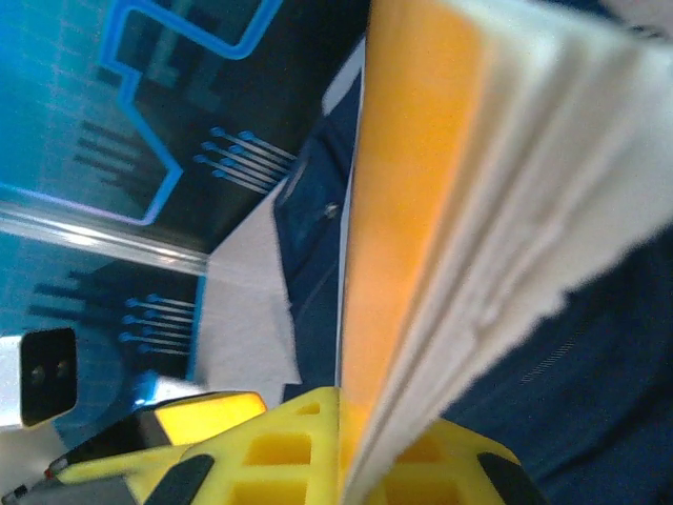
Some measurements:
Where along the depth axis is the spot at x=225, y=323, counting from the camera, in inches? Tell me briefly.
Relative to the camera, the spot at x=225, y=323 sits at a depth of 29.2 in.
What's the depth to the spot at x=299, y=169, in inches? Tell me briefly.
The spot at x=299, y=169 has a depth from the camera of 17.9 in.
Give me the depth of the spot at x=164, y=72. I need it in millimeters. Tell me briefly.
The spot at x=164, y=72 is at a depth of 529 mm.
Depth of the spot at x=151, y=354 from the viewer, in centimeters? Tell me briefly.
The spot at x=151, y=354 sits 85.2 cm from the camera.
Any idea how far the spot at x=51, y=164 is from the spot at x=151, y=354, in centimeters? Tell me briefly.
The distance separating the spot at x=51, y=164 and the spot at x=151, y=354 is roughly 40.6 cm.
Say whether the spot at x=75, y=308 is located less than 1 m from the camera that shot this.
yes
